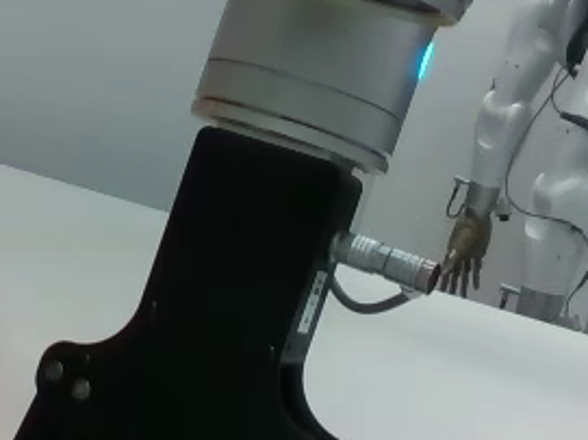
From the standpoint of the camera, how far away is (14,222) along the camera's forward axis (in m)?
0.74

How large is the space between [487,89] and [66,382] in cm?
231.2

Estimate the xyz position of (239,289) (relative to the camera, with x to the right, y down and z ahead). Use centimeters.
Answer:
(-1.4, 1.8, 34.6)

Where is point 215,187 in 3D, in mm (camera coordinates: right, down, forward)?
(-20, -8, 344)

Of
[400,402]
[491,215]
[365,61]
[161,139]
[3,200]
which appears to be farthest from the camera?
[491,215]

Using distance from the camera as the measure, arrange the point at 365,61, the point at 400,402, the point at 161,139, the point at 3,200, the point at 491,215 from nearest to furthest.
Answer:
1. the point at 365,61
2. the point at 400,402
3. the point at 3,200
4. the point at 161,139
5. the point at 491,215

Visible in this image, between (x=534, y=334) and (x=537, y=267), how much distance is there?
1.23 m

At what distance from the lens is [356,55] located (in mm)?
330

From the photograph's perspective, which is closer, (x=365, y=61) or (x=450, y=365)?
(x=365, y=61)

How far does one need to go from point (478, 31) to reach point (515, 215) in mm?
518

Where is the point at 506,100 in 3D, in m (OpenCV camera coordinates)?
(0.384, -0.219, 2.484)

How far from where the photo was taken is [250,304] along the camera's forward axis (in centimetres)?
34.6

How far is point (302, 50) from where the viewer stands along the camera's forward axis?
0.33 meters

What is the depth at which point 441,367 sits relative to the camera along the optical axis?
705 millimetres

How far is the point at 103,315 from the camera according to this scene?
0.64 meters

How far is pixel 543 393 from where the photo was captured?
70.8cm

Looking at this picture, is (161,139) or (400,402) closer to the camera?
(400,402)

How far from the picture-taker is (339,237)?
1.153 feet

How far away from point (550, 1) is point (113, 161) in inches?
64.42

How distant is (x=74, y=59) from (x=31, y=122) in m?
0.05

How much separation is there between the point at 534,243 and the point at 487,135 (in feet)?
1.76

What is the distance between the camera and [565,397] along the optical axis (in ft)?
2.34

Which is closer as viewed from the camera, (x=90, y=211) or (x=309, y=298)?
(x=309, y=298)
